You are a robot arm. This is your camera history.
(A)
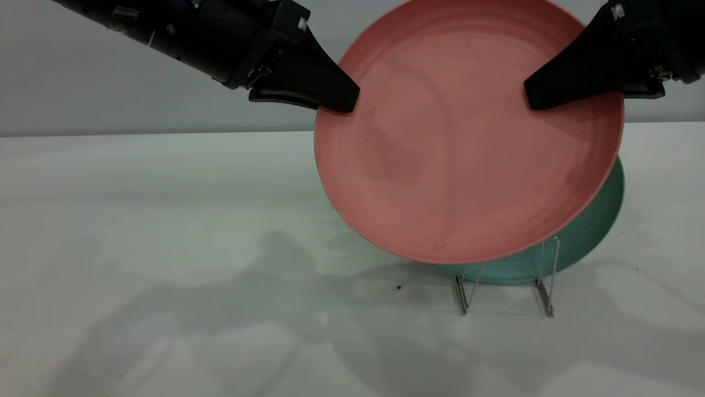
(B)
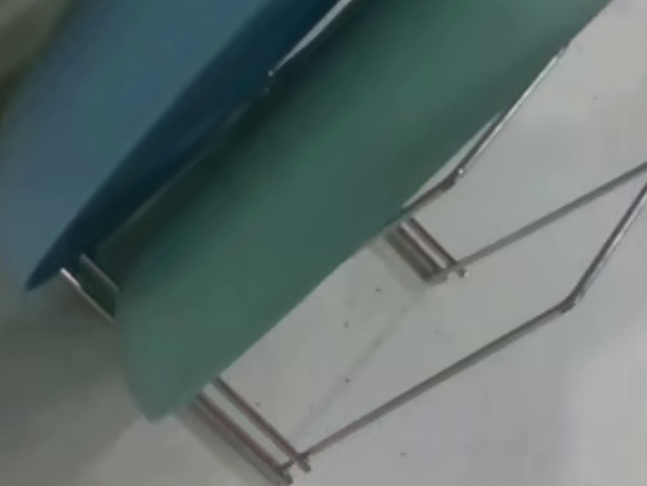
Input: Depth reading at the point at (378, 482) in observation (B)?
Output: approximately 36.5 cm
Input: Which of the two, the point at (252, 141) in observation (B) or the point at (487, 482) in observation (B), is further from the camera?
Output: the point at (487, 482) in observation (B)
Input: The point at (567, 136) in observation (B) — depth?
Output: approximately 44.4 cm
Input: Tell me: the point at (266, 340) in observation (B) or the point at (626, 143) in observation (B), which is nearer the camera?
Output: the point at (266, 340) in observation (B)
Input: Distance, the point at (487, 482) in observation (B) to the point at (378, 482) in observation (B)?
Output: approximately 3.4 cm
